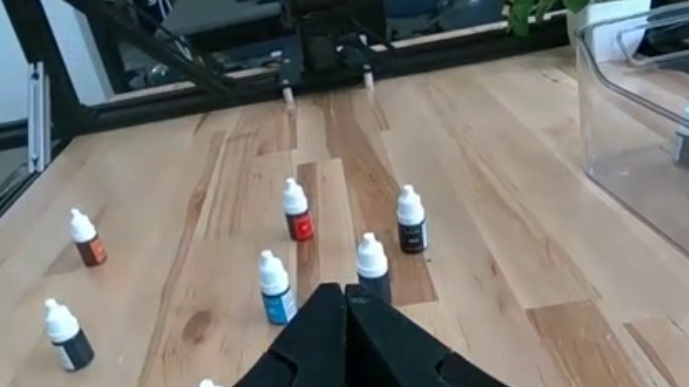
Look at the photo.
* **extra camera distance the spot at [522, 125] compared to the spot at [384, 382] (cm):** 47
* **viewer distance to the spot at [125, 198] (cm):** 53
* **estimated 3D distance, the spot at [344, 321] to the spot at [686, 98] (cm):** 56
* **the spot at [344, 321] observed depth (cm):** 9
